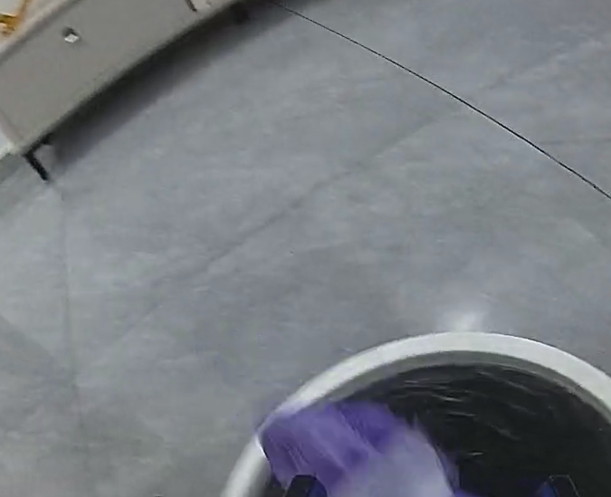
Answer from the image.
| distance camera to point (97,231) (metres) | 1.17 |
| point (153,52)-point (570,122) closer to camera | point (570,122) |
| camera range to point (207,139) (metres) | 1.20 |
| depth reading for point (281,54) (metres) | 1.36 |
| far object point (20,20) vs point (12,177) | point (12,177) |
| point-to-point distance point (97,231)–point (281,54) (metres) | 0.61 |
